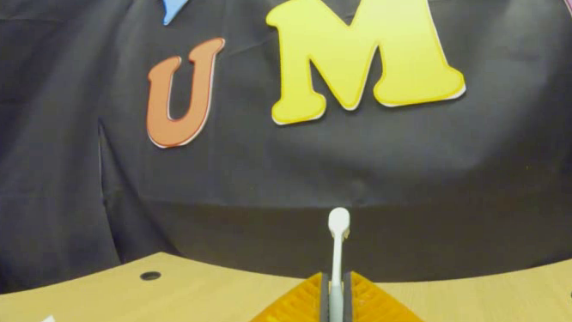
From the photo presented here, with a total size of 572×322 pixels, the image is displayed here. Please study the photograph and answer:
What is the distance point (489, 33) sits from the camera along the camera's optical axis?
0.299 metres

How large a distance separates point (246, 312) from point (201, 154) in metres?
0.384

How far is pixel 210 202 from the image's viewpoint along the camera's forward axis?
1.885 feet

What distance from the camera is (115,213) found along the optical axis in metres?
0.808

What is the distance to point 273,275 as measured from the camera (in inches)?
20.56

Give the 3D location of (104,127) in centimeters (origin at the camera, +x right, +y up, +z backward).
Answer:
(-66.7, 12.9, -82.9)

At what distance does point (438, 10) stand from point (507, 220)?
0.407m

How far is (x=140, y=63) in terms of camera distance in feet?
2.609

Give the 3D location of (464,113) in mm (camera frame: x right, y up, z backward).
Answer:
(255, 79, -334)

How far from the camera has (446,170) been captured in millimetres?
349

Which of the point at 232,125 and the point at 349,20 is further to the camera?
the point at 232,125

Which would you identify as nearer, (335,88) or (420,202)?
(420,202)

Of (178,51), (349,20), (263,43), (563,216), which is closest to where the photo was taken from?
(563,216)

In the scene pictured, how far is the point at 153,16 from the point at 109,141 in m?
0.526

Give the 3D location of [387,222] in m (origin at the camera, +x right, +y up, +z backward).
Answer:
(0.156, -0.111, -0.399)

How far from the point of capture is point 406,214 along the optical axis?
15.07 inches

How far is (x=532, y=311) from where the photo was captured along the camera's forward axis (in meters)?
0.195

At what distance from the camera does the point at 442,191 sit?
0.352 m

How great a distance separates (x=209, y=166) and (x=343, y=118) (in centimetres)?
31.6

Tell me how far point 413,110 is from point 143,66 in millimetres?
836

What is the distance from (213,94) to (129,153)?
39.2 cm

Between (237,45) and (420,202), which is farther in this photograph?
(237,45)

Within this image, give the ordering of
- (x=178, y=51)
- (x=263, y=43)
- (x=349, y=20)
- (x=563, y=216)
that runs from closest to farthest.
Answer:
(x=563, y=216) → (x=349, y=20) → (x=263, y=43) → (x=178, y=51)
